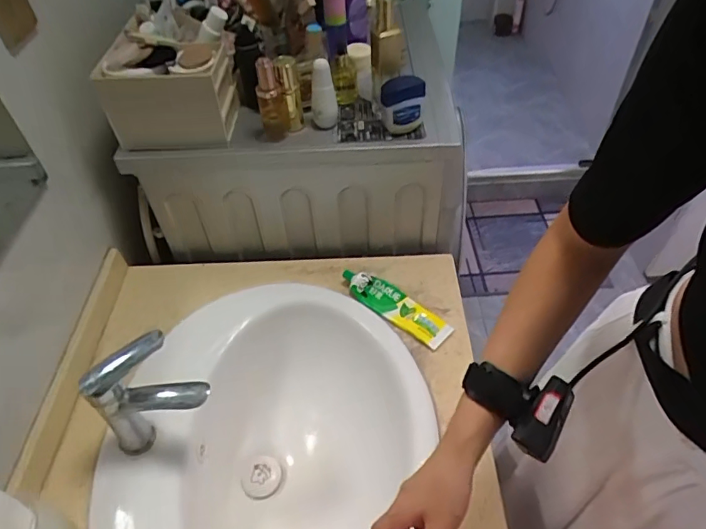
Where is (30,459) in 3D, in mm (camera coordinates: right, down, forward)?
(-425, 257, 660)

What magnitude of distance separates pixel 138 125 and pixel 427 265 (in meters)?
0.556

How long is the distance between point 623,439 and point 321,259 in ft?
1.941

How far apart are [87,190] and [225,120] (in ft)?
0.969

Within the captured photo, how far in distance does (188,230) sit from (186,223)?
0.016 meters

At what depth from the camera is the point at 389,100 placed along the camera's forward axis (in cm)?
76.9

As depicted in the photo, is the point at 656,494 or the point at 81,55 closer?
the point at 656,494

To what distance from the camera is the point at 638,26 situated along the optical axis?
217.6 cm

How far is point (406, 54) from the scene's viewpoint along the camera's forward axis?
926 mm

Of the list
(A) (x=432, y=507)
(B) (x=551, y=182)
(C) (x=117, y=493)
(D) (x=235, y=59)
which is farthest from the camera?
(B) (x=551, y=182)

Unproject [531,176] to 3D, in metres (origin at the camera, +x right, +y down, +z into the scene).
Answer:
(0.752, -0.370, 2.110)

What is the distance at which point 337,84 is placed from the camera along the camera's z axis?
88.5 cm

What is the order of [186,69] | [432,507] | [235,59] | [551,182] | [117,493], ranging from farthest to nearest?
1. [551,182]
2. [235,59]
3. [186,69]
4. [117,493]
5. [432,507]

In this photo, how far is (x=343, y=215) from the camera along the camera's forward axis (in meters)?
0.892

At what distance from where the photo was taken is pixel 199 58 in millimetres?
800

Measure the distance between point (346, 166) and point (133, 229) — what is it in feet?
1.524

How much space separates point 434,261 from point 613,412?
1.515ft

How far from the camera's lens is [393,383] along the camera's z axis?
35.91 inches

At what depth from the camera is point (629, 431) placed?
0.480 meters

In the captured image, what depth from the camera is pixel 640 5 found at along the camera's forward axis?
7.077ft

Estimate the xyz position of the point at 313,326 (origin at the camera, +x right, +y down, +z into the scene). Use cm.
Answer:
(-7.0, 10.8, 88.0)

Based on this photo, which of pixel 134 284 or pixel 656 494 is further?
pixel 134 284
